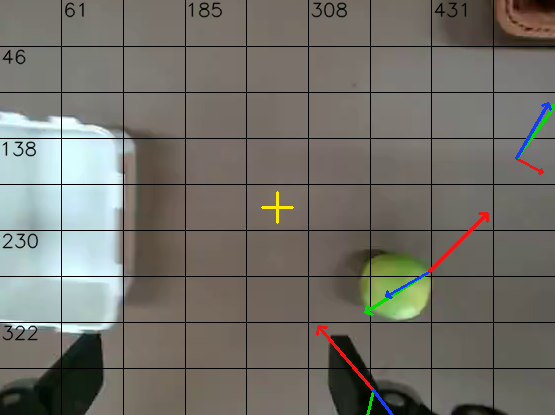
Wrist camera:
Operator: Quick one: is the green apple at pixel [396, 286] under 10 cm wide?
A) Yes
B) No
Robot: A
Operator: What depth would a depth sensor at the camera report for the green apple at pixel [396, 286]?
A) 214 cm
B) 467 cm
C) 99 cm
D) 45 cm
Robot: D
